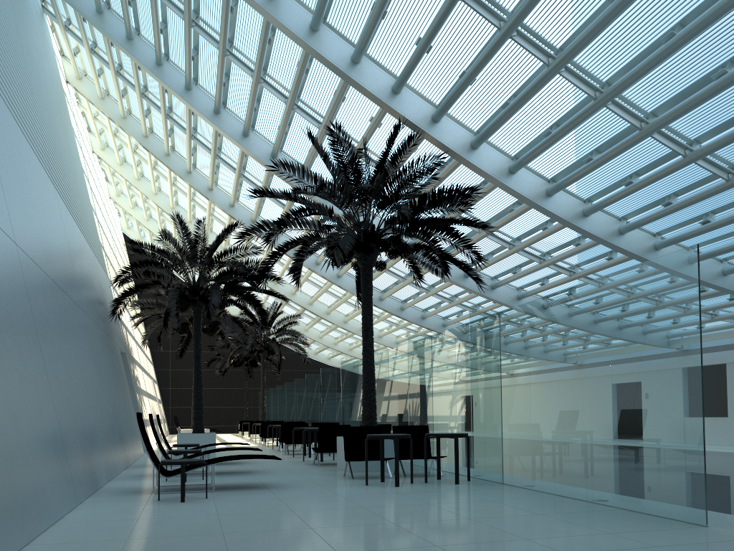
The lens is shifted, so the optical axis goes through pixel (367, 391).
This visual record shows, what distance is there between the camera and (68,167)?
1599 cm

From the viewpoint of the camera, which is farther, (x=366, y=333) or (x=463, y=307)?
(x=463, y=307)

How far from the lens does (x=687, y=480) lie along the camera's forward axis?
237 inches

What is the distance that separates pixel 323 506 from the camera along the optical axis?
736cm

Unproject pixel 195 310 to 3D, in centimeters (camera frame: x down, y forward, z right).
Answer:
(-225, 1724, -473)

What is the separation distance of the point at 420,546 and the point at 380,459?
552cm

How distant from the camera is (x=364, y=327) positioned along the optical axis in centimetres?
1261

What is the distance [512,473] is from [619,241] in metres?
7.12

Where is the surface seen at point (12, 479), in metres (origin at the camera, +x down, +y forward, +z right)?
(0.75, 5.32, -3.02)

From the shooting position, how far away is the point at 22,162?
9400mm

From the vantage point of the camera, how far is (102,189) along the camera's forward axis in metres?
28.5

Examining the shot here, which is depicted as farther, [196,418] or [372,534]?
[196,418]

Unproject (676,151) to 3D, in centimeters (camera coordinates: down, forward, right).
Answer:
(-408, 1060, 524)

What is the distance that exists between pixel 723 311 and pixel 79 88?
2268cm

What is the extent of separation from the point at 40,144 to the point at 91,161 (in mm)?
15468

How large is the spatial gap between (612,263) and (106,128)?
20822 mm

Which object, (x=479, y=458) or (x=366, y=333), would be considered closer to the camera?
(x=479, y=458)

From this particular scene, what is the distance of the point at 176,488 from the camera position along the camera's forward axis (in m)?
9.40

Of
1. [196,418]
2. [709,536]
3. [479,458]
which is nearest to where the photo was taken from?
[709,536]

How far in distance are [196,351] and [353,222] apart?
7.59 meters

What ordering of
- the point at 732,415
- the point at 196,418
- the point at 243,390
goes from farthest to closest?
the point at 243,390, the point at 732,415, the point at 196,418

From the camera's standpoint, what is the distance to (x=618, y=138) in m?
11.3

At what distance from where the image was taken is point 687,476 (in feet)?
19.7
